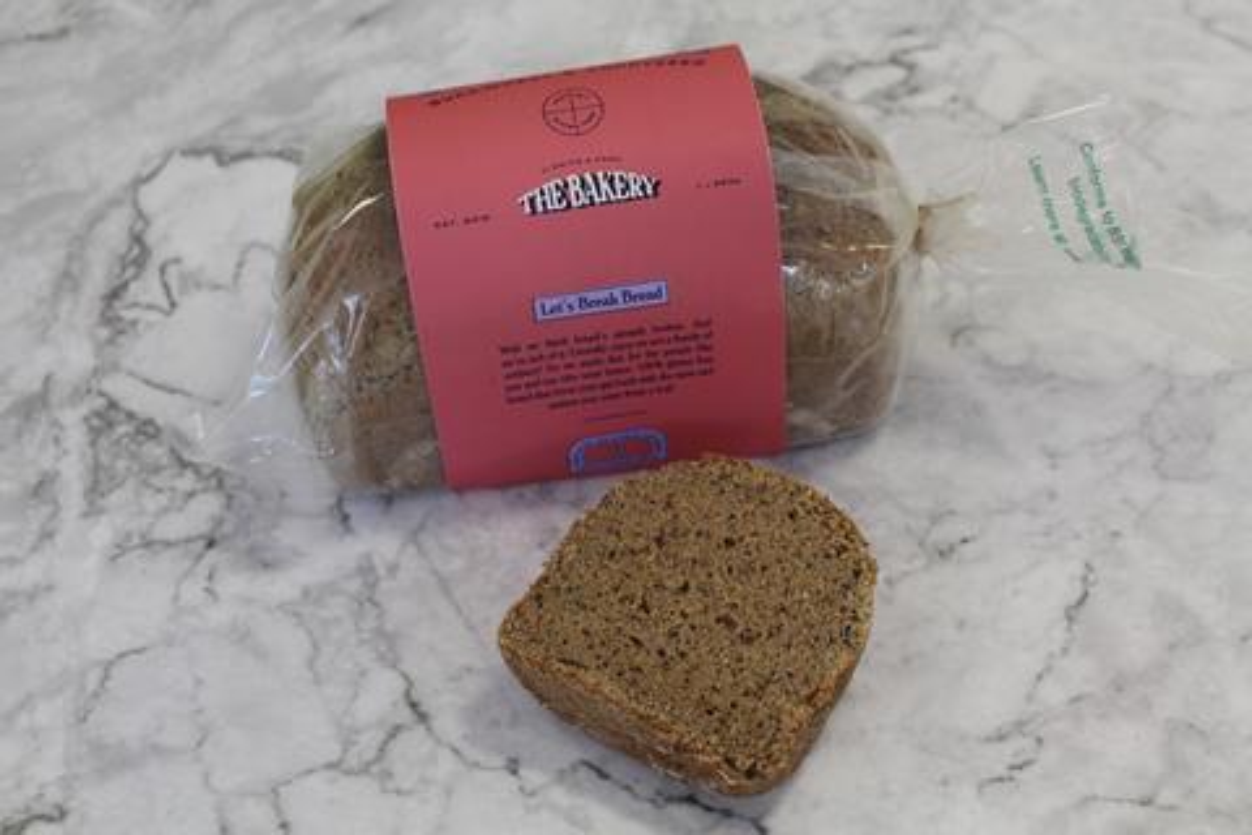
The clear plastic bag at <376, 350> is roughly 10.7 cm across.
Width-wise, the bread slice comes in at 9.7 cm.
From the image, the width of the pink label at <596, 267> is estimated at 10.9 cm.
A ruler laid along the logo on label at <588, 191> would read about 4.2 cm.
